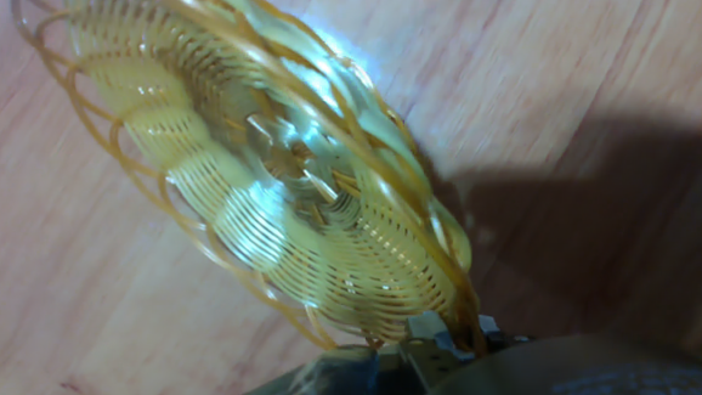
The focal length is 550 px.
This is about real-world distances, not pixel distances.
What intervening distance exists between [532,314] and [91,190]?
0.935 feet

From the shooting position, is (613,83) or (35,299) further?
(35,299)

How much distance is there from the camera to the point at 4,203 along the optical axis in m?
0.347

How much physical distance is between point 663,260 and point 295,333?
0.232 meters

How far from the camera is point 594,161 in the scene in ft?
1.082

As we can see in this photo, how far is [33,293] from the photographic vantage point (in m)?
0.353

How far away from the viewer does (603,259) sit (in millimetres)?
337

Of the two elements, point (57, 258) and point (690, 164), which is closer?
point (690, 164)

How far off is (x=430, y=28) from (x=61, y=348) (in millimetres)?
307

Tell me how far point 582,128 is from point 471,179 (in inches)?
2.79

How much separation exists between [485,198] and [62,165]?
0.261 meters

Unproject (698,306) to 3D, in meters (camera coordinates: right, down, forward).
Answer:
(0.215, 0.067, 0.338)

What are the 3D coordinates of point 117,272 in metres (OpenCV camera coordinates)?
(-0.148, 0.048, 0.349)

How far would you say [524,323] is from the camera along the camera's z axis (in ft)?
1.129

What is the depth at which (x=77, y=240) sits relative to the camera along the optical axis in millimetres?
348

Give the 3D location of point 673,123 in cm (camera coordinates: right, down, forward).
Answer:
(19.0, -4.4, 32.6)

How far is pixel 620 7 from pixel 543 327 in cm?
19.5

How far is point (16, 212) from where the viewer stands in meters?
0.347

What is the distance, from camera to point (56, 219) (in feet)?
1.137

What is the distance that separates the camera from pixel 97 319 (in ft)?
1.160
